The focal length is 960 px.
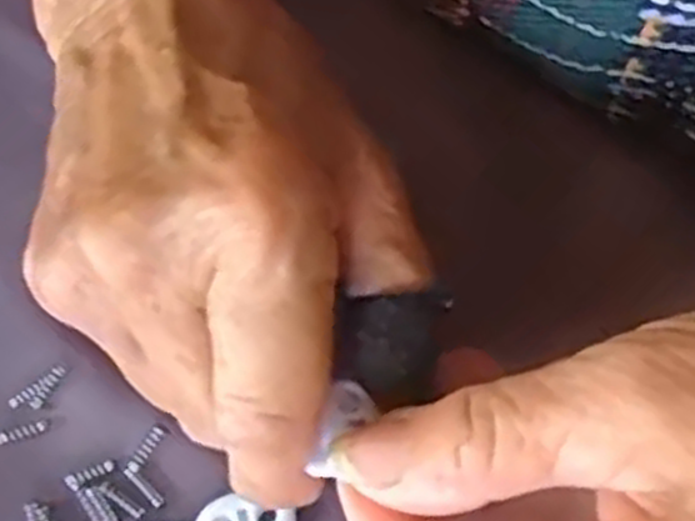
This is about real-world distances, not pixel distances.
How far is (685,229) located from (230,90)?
128 mm

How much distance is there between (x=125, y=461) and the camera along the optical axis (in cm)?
22.2

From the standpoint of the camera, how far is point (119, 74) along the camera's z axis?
19.1 cm

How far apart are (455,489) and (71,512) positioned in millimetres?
96

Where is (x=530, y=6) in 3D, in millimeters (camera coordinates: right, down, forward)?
(42, -59, 229)

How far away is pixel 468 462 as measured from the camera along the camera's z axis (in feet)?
0.57

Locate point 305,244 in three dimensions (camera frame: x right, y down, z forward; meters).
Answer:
(-0.007, -0.003, 0.169)

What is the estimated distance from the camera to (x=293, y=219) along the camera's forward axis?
0.546 ft

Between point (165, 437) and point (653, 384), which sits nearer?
point (653, 384)

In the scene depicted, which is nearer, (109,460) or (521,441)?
(521,441)

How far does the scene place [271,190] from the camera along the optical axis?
0.17m

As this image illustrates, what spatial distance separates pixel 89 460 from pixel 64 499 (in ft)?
0.03

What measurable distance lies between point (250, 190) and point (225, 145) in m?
0.01

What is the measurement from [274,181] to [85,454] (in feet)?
0.32

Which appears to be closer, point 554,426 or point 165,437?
point 554,426

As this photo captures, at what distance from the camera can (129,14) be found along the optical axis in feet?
0.64

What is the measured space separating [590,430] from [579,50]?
0.10m

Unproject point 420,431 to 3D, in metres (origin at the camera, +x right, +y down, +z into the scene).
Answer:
(0.013, 0.032, 0.179)

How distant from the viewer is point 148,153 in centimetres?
17.4

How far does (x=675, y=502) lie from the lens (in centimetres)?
16.8

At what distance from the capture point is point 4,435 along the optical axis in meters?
0.23
